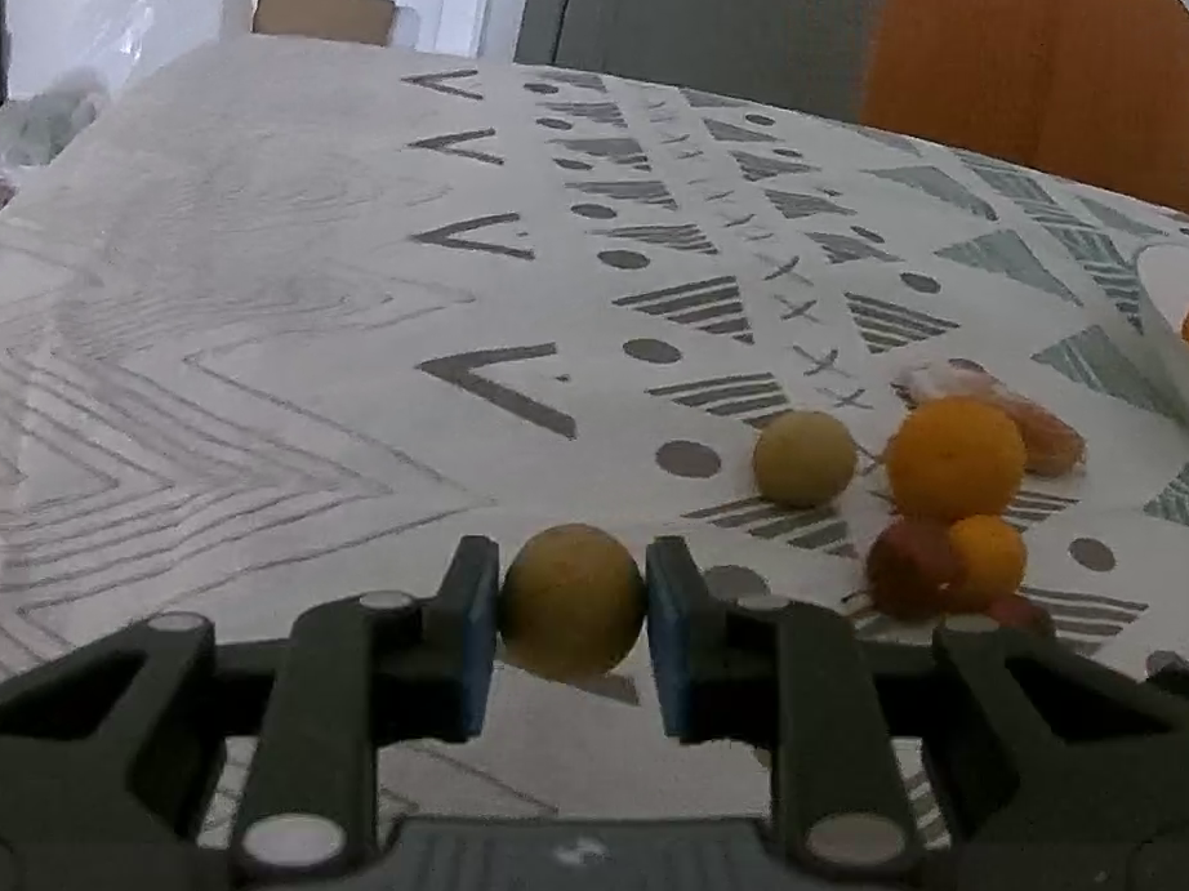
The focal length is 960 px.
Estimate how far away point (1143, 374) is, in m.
0.36
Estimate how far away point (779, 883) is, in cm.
5.5
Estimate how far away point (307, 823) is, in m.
0.06
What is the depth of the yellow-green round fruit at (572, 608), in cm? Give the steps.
Physical size ≈ 2.3 cm
Opposite edges: (572, 525), (572, 680)
Size in pixels = 680 − 525 = 155 px
Distance = focal length × physical size ÷ size in pixels = 960 × 2.3 ÷ 155 = 14.2 cm
